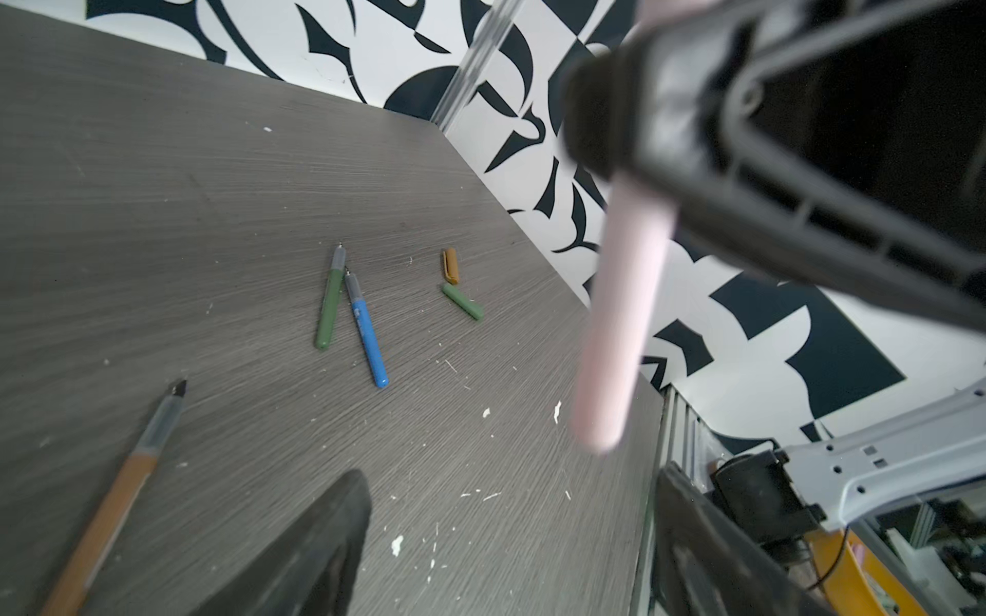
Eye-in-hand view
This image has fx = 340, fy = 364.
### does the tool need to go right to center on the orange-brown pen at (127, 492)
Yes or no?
No.

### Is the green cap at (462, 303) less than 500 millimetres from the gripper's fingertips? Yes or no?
Yes.

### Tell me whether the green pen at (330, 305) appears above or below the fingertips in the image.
Above.

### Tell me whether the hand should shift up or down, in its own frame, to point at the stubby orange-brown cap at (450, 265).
down

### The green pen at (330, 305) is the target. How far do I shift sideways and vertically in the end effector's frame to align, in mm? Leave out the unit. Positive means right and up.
(-151, -56)

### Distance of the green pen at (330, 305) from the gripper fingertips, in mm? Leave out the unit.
261

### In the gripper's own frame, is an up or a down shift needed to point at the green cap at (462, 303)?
down

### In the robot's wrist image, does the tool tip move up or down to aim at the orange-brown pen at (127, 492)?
down

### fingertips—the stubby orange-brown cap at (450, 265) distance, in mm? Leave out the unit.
382

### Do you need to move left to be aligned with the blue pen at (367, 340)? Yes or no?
Yes.

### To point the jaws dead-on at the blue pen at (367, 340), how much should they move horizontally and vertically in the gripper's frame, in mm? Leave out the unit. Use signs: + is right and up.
(-118, -81)

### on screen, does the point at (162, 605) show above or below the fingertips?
Below.

